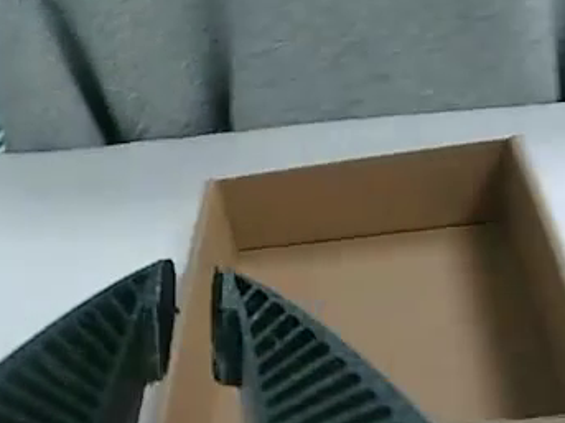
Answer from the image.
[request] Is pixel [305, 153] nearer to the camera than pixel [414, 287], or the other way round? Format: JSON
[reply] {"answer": "pixel [414, 287]"}
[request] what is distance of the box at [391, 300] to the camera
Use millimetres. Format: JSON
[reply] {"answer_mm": 358}
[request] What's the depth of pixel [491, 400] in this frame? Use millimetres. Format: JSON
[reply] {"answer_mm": 309}
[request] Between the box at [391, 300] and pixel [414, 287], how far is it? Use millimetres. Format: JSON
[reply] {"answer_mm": 13}
